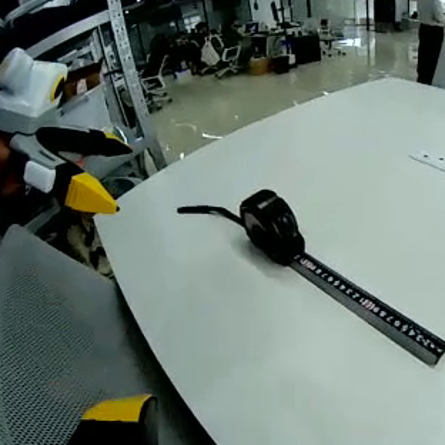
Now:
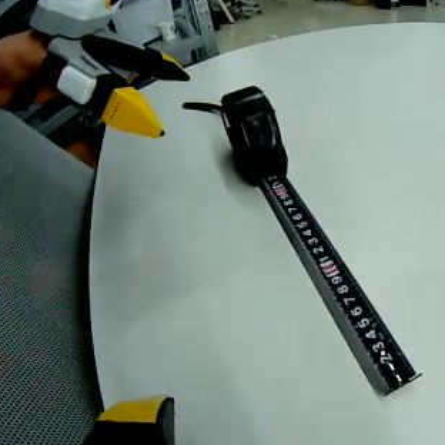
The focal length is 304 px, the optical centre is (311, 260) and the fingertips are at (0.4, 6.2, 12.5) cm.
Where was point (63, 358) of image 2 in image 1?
[172, 441]
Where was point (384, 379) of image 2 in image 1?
[432, 353]
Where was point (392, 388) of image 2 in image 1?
[438, 357]
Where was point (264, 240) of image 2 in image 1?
[313, 301]
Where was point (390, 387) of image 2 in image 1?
[437, 357]
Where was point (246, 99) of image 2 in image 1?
[265, 202]
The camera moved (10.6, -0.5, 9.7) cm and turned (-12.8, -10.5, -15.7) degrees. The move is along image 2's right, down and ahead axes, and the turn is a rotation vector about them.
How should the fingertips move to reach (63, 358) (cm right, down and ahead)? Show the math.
Same point in image 1: (172, 441)
Lens distortion: too large to triangulate
Estimated depth ~ 20.8 cm
Right of the camera ~ -23.9 cm
Down from the camera ~ 9.5 cm
From the fingertips = (right, down, depth) - fingertips = (-23.9, 9.5, 20.8) - (0.4, 6.2, 12.5) = (-24.3, 3.3, 8.3) cm
Between the fingers? no
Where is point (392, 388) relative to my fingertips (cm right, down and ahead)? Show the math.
Same point in image 1: (438, 357)
Lens distortion: too large to triangulate
Estimated depth ~ 17.8 cm
Right of the camera ~ 5.3 cm
Down from the camera ~ 8.2 cm
From the fingertips = (right, down, depth) - fingertips = (5.3, 8.2, 17.8) - (0.4, 6.2, 12.5) = (4.9, 2.0, 5.3) cm
Between the fingers? no
